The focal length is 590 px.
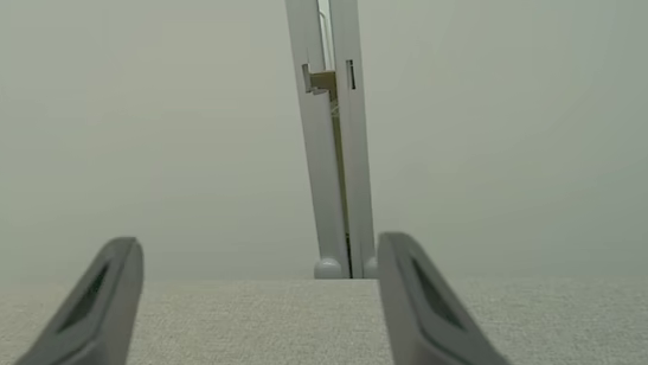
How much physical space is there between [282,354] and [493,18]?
1.475 feet

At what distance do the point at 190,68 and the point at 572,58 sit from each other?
17.06 inches

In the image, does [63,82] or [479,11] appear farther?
[63,82]

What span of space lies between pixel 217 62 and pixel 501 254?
423 millimetres

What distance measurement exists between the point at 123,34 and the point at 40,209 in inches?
12.25

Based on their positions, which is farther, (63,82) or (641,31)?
(63,82)

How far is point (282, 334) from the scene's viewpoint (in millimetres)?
408

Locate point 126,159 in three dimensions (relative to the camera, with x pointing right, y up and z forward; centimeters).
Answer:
(-27.4, 3.2, 79.0)

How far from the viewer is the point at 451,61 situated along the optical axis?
68.2cm

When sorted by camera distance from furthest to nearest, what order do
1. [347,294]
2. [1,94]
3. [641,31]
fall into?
[1,94] → [641,31] → [347,294]

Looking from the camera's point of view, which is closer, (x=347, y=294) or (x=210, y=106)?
(x=347, y=294)

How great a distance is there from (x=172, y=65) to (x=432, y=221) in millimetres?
382

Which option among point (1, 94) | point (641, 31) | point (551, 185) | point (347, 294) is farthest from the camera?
point (1, 94)

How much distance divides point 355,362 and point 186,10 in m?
0.502

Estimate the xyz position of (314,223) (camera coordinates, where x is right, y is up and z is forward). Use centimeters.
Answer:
(-1.2, -5.5, 77.9)

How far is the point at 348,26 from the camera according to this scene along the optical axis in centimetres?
68.7

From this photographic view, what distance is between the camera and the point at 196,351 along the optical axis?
393 millimetres

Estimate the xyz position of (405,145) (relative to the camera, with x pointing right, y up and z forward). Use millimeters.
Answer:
(97, 44, 723)

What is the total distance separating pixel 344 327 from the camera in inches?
16.29

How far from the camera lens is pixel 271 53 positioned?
0.710m

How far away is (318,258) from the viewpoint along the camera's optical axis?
797 mm

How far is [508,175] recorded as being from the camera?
0.716m

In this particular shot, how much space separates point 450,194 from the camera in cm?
73.6
